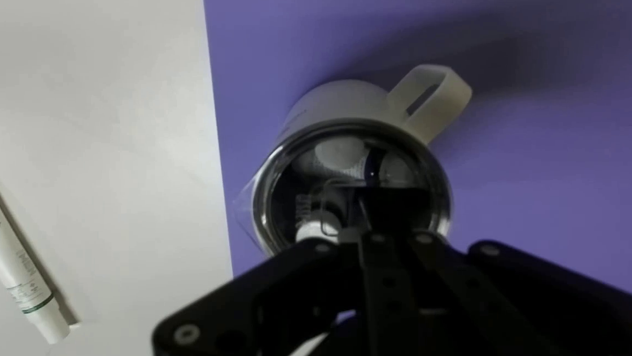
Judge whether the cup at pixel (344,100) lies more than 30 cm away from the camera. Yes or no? no
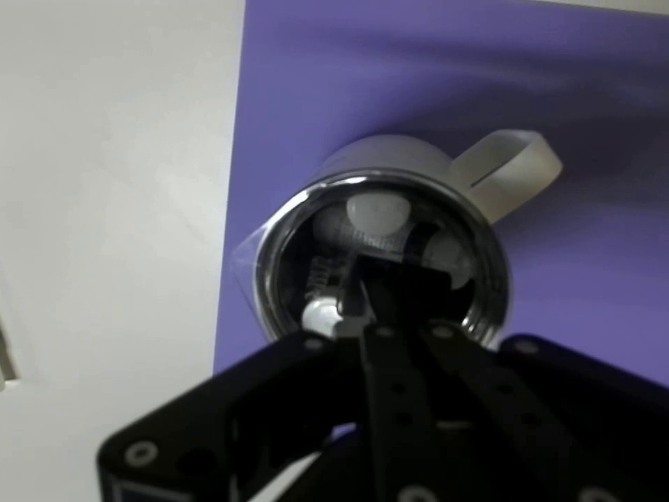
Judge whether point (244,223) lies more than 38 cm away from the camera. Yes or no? no
